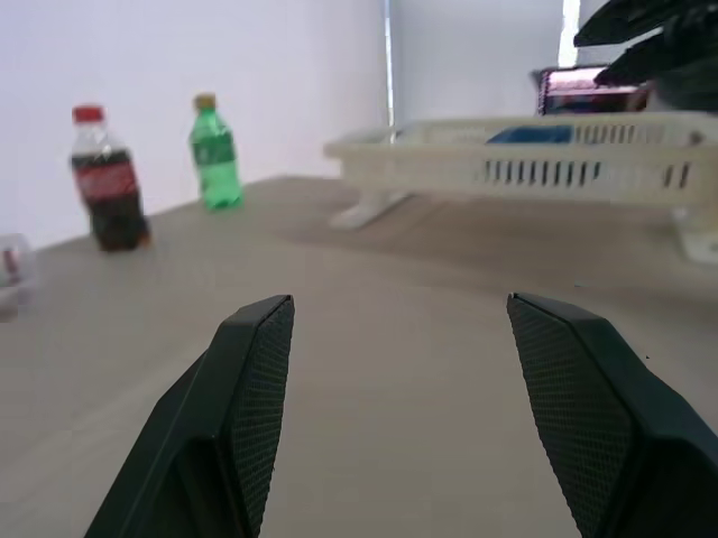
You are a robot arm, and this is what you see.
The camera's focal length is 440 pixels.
Q1. I need the depth offset of the spot at pixel (559, 290) relative to the spot at pixel (615, 430), please. (Unit: cm) Number only.
A1. 24.6

Q2. Identify whichever of the spot at pixel (210, 192) and the spot at pixel (268, 439) lies farther from the camera.
A2. spot at pixel (210, 192)

Q3. Please verify whether the lens is less than 10 cm from the spot at pixel (267, 339). Answer yes or no.
A3. yes

Q4. Q: distance between the spot at pixel (210, 192) and the spot at pixel (261, 323), in cm? Number only.
A4. 59.0

Q5. Please report the distance between the lens and the spot at pixel (261, 323). (Unit: cm) Number only.
A5. 8.1

Q6. how about the spot at pixel (668, 401), is it farther than 4 cm from the camera
Answer yes or no.
A6. yes

Q7. Now find how far the spot at pixel (267, 339) is from the spot at pixel (668, 401). (Unit: cm) Number only.
A7. 6.3

